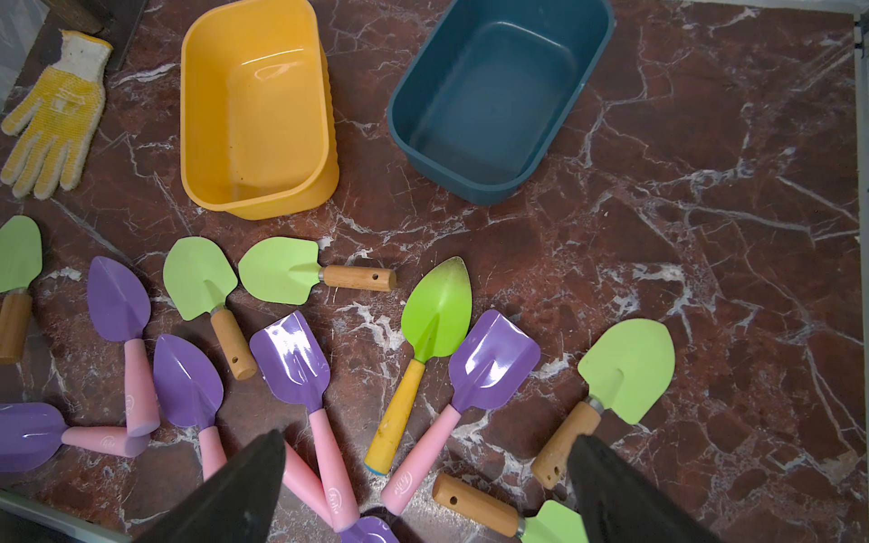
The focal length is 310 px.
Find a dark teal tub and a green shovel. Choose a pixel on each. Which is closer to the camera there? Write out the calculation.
Dark teal tub: at (493, 82), depth ~ 38.3 cm
Green shovel: at (626, 366), depth ~ 31.1 cm
Comparison: 31.1 < 38.3
Closer to the camera: green shovel
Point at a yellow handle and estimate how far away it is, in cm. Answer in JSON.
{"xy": [390, 431], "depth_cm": 29.2}
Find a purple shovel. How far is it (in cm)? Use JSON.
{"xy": [496, 357], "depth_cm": 31.3}
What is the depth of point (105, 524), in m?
0.33
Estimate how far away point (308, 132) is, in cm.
39.3
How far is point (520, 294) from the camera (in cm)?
33.6
